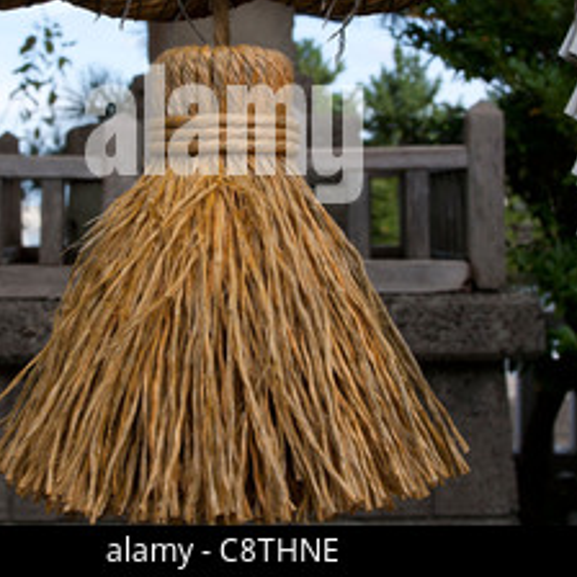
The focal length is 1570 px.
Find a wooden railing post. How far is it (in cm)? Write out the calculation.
Pixel: (485, 197)
Opposite edges: (485, 104), (488, 289)
Size in the image = sqrt((488 - 485)^2 + (289 - 104)^2) = 185 px
Real size ≈ 43.7 cm
Depth = focal length * real size / size in the image = 1570 * 43.7 / 185 = 370.9 cm
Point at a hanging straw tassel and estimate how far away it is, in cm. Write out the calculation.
Pixel: (225, 338)
Opposite edges: (204, 50), (230, 519)
Size in the image = sqrt((230 - 204)^2 + (519 - 50)^2) = 470 px
Real size ≈ 56.4 cm
Depth = focal length * real size / size in the image = 1570 * 56.4 / 470 = 188.4 cm
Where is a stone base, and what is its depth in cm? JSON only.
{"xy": [27, 325], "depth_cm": 357.0}
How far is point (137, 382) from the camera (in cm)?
186.1
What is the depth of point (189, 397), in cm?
184.9
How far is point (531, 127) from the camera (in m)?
4.427
